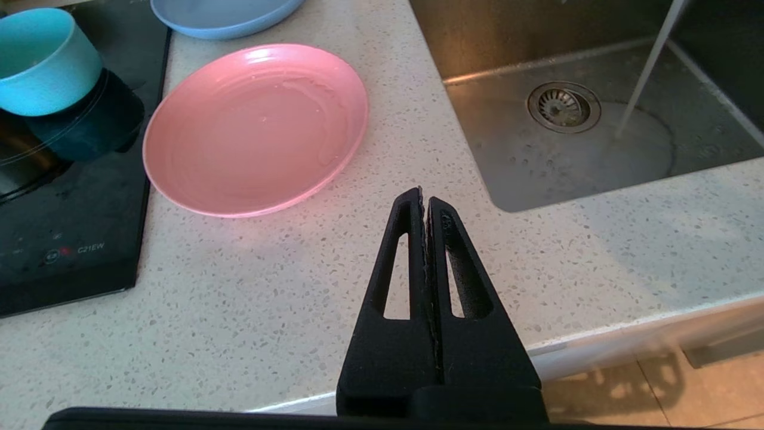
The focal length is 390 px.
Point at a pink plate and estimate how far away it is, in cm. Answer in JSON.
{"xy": [256, 128], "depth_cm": 36.4}
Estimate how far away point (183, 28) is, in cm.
40.9
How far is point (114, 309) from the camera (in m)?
0.293
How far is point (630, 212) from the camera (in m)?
0.296
